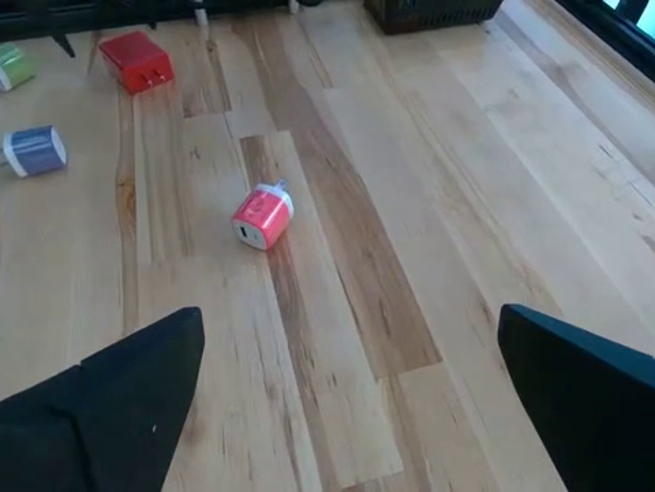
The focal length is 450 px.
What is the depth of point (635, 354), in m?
0.078
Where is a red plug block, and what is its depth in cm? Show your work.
Location: (138, 60)
Opposite edges: (110, 71), (162, 50)
Apparent size = √((162 − 110)² + (71 − 50)²) = 56 px
Actual size ≈ 5.2 cm
Distance = focal length × actual size ÷ apparent size = 450 × 5.2 ÷ 56 = 41.8 cm
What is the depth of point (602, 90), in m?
0.423
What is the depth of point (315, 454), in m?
0.234
